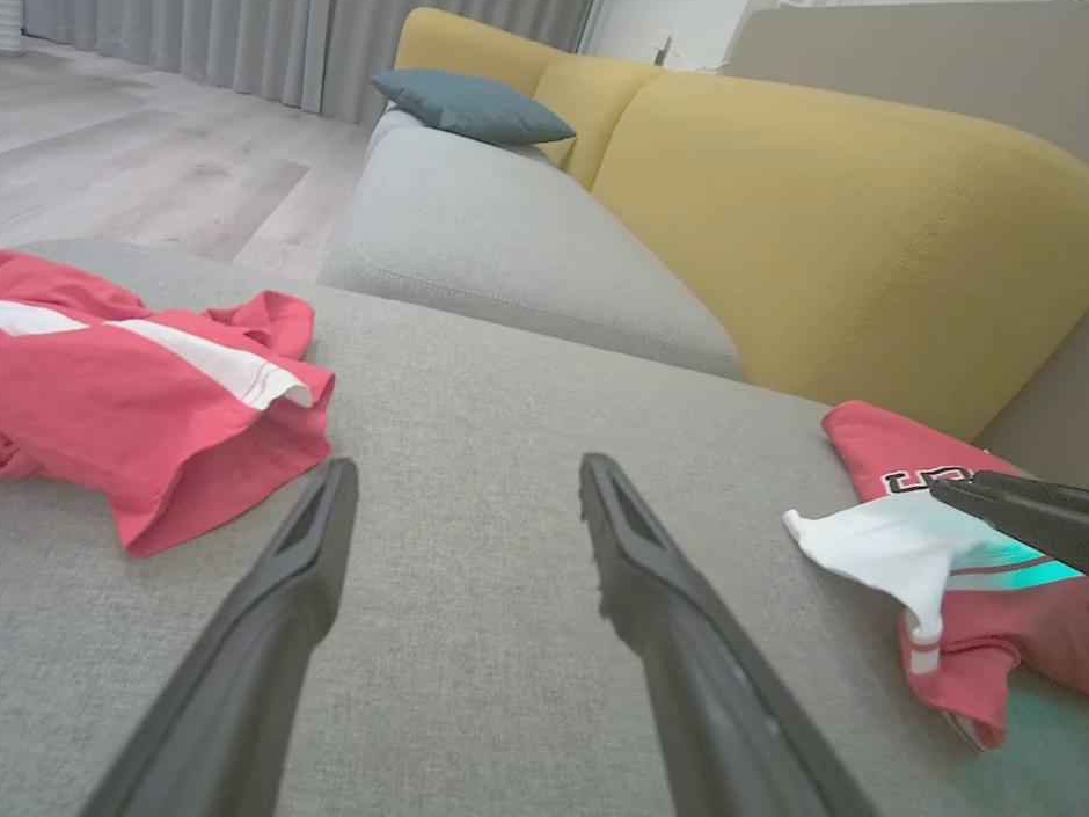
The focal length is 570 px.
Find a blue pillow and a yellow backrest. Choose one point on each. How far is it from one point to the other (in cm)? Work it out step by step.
Blue pillow: pixel (467, 106), depth ~ 156.4 cm
Yellow backrest: pixel (884, 233), depth ~ 62.9 cm
Offset in the image plane ~ 82.0 cm
Depth offset = 156.4 - 62.9 = 93.5 cm
Straight-line distance = sqrt(offset in the image plane**2 + depth offset**2) = sqrt(82.0**2 + 93.5**2) = 124.4 cm
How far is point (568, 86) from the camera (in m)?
2.035
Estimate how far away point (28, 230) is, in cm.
117.7
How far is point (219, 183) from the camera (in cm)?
177.6
